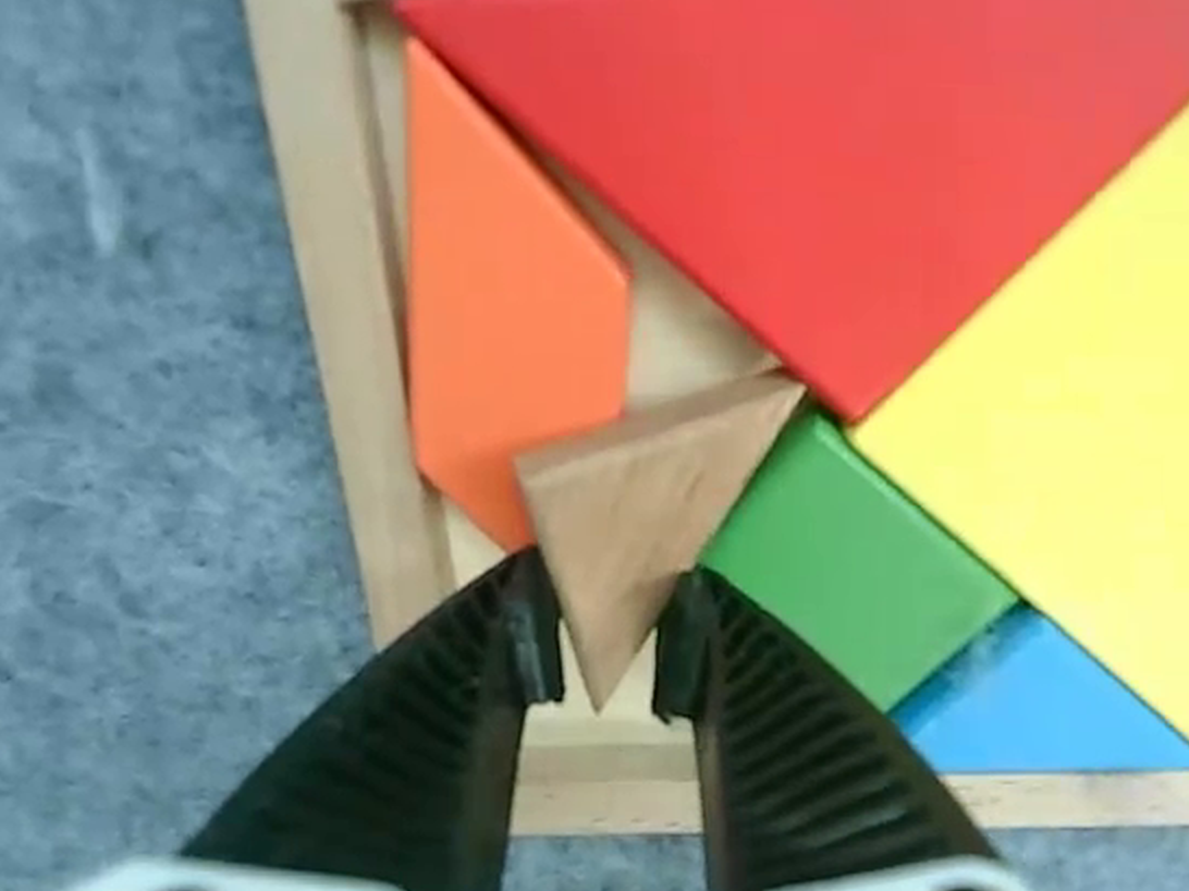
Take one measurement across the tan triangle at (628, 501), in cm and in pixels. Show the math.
Actual span ≈ 2.3 cm
Edge pixels: (544, 447), (701, 548)
Span in the image = √((701 − 544)² + (548 − 447)²) = 187 px
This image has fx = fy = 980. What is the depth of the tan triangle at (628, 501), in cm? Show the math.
Depth = focal length × actual span / span in the image = 980 × 2.3 / 187 = 12.1 cm
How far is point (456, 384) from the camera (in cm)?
11.8
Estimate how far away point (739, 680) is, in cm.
10.1
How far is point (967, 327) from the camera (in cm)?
11.2
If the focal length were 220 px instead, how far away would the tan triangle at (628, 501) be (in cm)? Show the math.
Depth = focal length × actual span / span in the image = 220 × 2.3 / 187 = 2.7 cm
